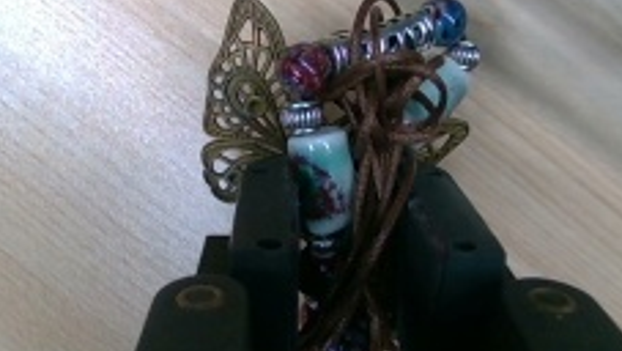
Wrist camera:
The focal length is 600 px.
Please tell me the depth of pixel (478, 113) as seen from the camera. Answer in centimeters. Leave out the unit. 12.3
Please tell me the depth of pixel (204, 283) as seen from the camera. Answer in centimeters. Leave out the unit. 7.4
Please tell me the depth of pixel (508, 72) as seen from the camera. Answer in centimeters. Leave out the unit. 12.1
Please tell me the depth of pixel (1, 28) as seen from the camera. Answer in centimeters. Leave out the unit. 12.3
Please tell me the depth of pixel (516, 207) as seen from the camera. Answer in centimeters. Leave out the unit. 12.7
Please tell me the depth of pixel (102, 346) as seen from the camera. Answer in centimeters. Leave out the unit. 13.7
